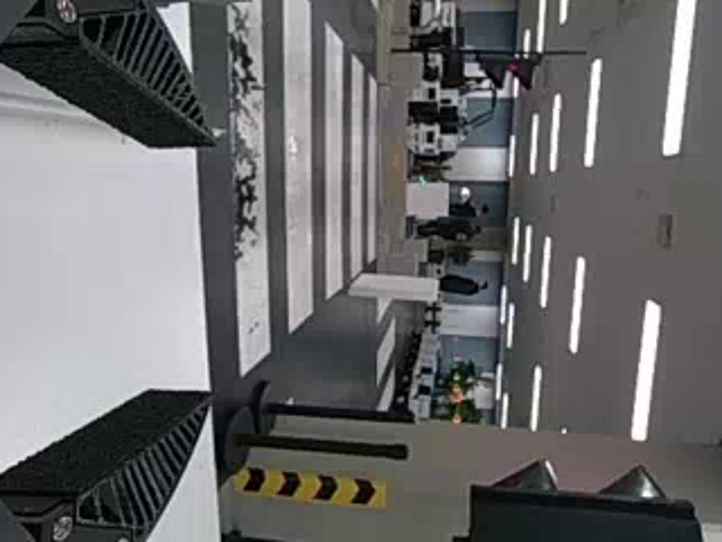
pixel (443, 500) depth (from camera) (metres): 2.3
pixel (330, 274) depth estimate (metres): 4.3
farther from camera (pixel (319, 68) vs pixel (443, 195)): pixel (443, 195)
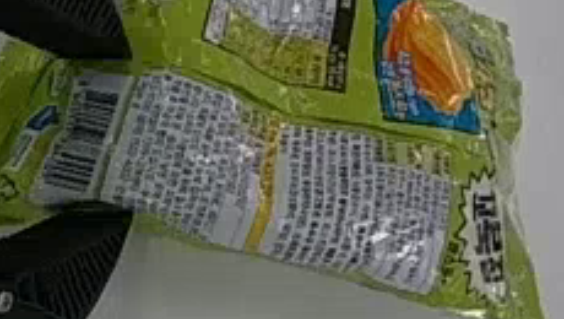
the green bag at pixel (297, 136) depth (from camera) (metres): 0.2
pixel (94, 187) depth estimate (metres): 0.2
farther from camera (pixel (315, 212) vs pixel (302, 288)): pixel (302, 288)
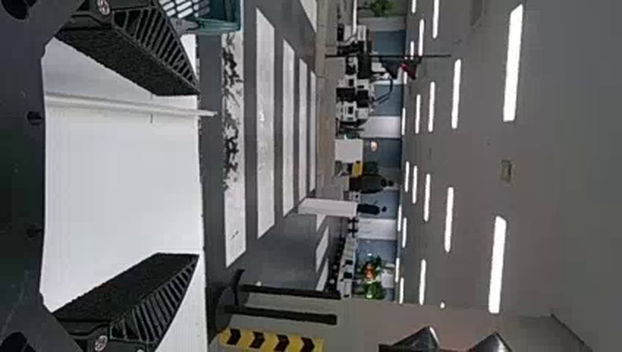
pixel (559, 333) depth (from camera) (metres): 2.4
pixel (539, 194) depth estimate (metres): 3.0
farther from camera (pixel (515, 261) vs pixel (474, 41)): pixel (474, 41)
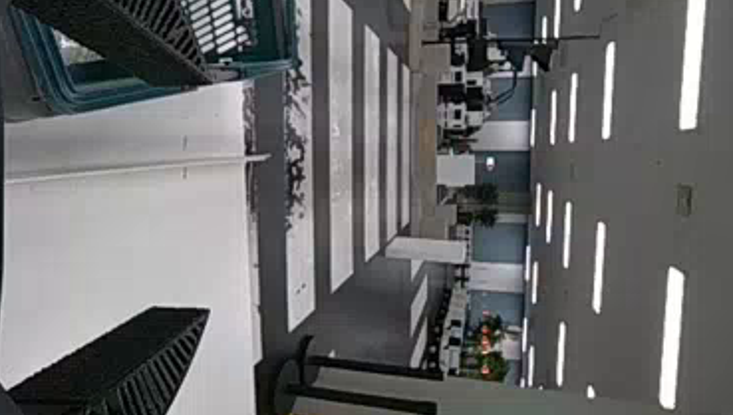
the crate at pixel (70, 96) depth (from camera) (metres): 0.2
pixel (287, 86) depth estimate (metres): 2.5
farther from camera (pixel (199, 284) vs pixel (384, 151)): pixel (384, 151)
